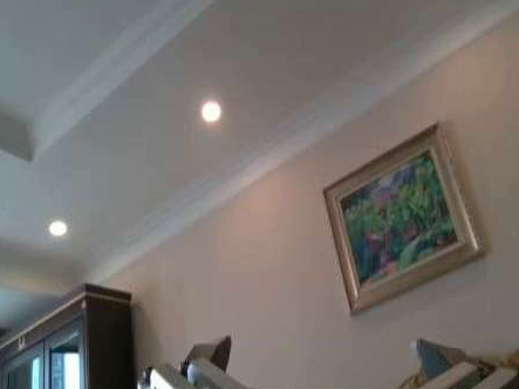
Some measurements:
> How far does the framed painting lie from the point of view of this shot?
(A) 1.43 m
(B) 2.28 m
B
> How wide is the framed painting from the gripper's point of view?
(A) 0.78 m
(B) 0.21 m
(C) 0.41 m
A
